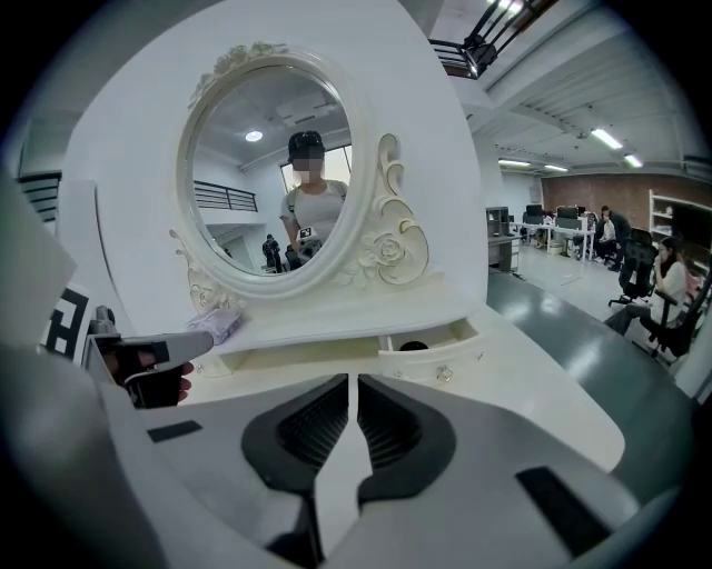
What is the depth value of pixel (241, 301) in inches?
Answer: 15.3 in
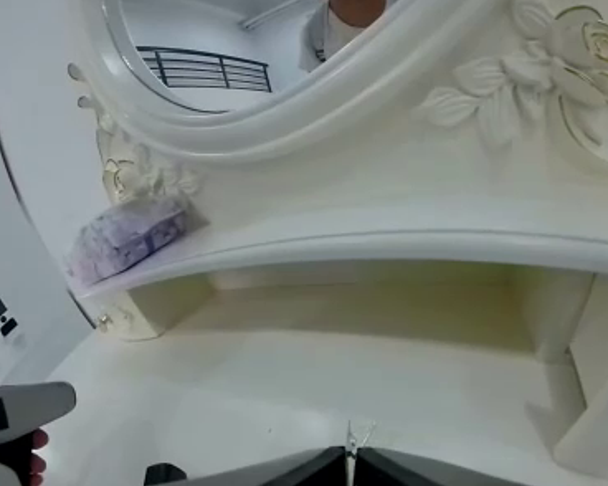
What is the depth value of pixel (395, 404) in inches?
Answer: 4.4 in
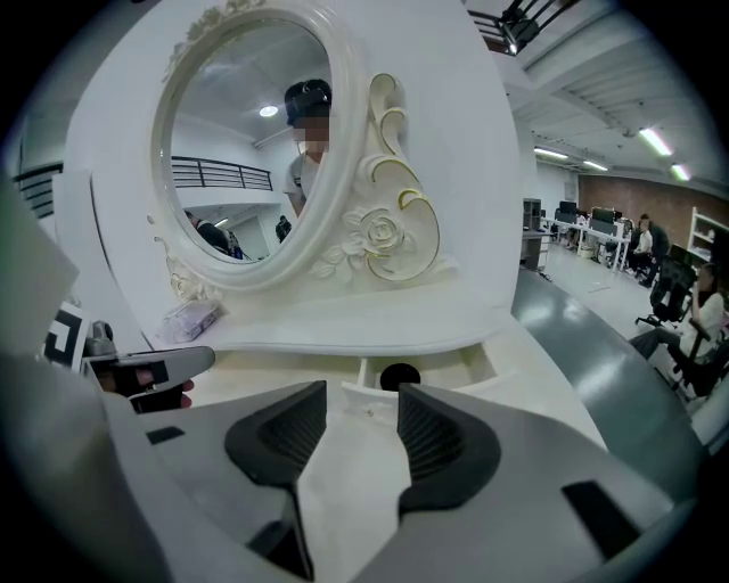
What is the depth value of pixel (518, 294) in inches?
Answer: 68.4 in
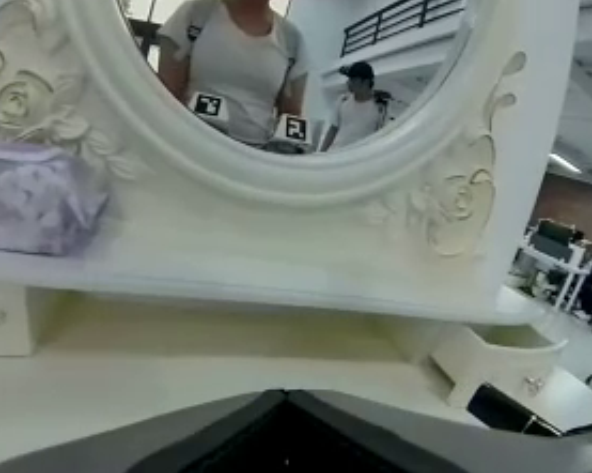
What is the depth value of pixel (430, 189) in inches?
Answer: 15.5 in
